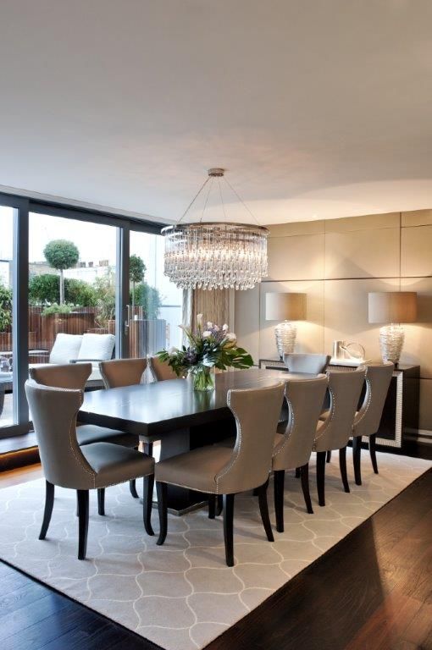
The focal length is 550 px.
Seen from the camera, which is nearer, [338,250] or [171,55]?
[171,55]

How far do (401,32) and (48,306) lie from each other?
14.3 ft

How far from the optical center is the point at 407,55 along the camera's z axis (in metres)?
2.43

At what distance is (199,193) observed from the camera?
17.3ft

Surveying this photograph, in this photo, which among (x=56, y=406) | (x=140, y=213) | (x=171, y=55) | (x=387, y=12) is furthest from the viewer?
(x=140, y=213)

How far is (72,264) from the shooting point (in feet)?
19.3

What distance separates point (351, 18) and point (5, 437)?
464 cm

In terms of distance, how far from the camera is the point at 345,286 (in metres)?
6.61

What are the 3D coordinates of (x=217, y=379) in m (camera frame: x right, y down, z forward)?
(0.01, 0.49, 4.93)

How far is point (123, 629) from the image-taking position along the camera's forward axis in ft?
8.15

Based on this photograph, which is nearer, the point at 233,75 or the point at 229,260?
the point at 233,75

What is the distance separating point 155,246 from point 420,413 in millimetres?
3743

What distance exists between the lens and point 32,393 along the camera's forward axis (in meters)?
3.16

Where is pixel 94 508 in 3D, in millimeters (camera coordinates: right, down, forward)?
(-889, 1341, 4016)

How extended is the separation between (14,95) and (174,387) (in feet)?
8.01

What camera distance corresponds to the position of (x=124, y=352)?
6516 mm

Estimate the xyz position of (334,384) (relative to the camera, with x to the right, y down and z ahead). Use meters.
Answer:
(0.86, 0.44, 4.01)

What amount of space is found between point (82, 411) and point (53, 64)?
1.93 metres

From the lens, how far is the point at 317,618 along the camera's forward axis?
2.58 metres

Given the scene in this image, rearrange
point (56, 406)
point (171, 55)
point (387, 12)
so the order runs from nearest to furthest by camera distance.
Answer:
point (387, 12)
point (171, 55)
point (56, 406)

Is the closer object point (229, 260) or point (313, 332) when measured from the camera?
point (229, 260)

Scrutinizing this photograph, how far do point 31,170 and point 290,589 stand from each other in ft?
11.8

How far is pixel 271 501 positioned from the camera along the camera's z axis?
412 centimetres
